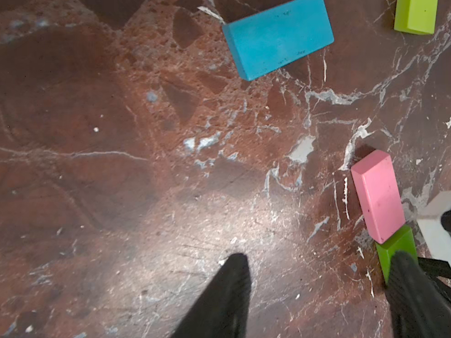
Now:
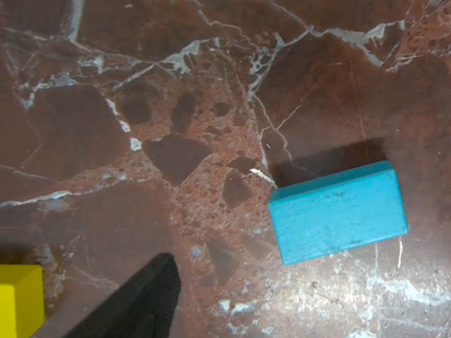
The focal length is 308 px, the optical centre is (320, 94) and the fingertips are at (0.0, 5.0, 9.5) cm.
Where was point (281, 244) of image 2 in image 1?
[243, 63]
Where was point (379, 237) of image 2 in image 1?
[316, 47]
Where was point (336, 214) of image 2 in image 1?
[285, 30]
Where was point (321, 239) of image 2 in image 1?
[276, 52]
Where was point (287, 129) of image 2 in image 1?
out of view
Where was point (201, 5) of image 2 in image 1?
out of view
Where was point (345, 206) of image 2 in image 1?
[291, 22]
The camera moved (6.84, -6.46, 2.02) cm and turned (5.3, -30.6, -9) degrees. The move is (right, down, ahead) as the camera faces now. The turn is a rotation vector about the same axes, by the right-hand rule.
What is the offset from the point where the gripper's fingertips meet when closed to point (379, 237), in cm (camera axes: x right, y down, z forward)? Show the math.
Match in image 1: (316, 47)
Lens distortion: small, but non-square pixels can throw off triangulation
Depth ≈ 14.2 cm
Right of the camera ≈ 2.7 cm
Down from the camera ≈ 6.2 cm
Offset = (right, down, depth) - fingertips = (2.7, 6.2, 14.2) - (0.0, 5.0, 9.5) = (2.7, 1.2, 4.7) cm
Between the fingers? no
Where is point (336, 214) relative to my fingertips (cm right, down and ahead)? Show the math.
Match in image 1: (285, 30)
Lens distortion: small, but non-square pixels can throw off triangulation
Depth ≈ 14.1 cm
Right of the camera ≈ 0.8 cm
Down from the camera ≈ 5.1 cm
Offset = (right, down, depth) - fingertips = (0.8, 5.1, 14.1) - (0.0, 5.0, 9.5) = (0.8, 0.1, 4.6) cm
Between the fingers? no
